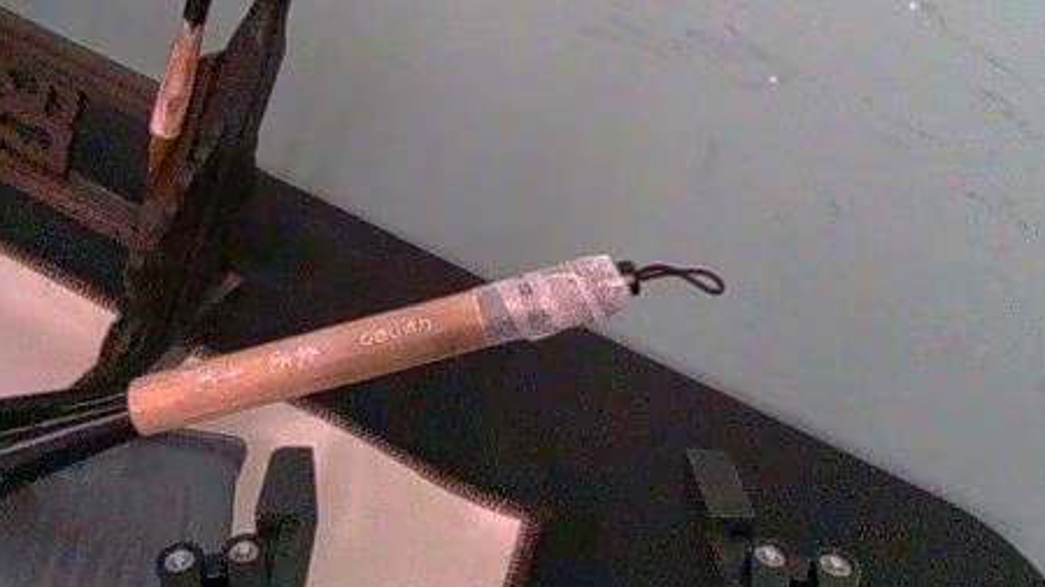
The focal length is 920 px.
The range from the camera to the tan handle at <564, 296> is 20 centimeters.
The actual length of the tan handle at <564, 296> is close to 12 centimeters.
